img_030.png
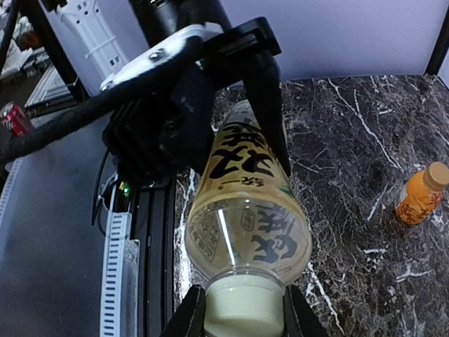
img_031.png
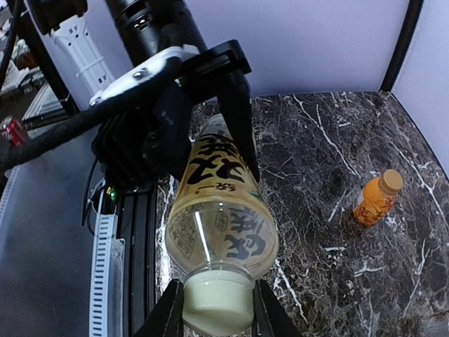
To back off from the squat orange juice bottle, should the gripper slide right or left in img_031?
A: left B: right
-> A: left
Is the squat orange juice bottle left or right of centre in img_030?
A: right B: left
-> A: right
